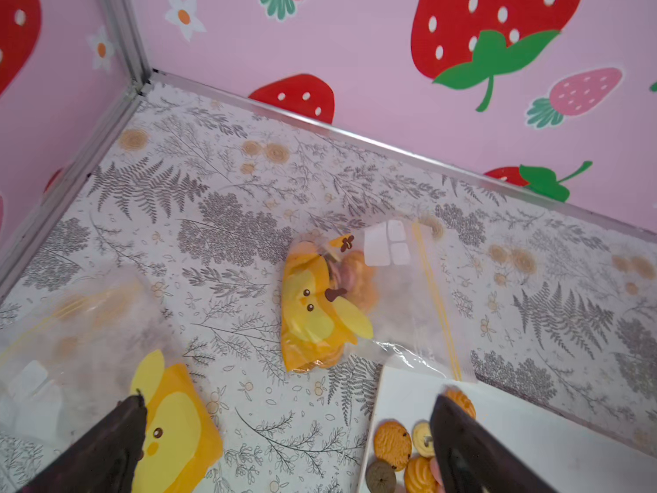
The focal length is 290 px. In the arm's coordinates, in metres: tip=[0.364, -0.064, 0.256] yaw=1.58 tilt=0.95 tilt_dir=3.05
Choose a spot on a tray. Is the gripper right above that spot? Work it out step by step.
Tray: at (533, 432)
Going straight down, the gripper lands at: (259, 403)
Offset right in the picture ≈ 0.312 m
Offset up in the picture ≈ -0.029 m
Picture right, in the arm's axes = (cos(yaw), sin(yaw)) = (cos(1.58), sin(1.58)) = (-0.009, 1.000)
Picture up, in the arm's axes = (-sin(yaw), cos(yaw)) = (-1.000, -0.009)
Move = offset right × picture right + offset up × picture up = 0.312 × (-0.009, 1.000) + (-0.029) × (-1.000, -0.009) = (0.026, 0.312) m
Target = tip + move = (0.364, -0.064) + (0.026, 0.312) = (0.390, 0.248) m
Length of the move = √(0.026² + 0.312²) = 0.313 m
Lined up (within 0.02 m)? 0.313 ≥ 0.02, so no
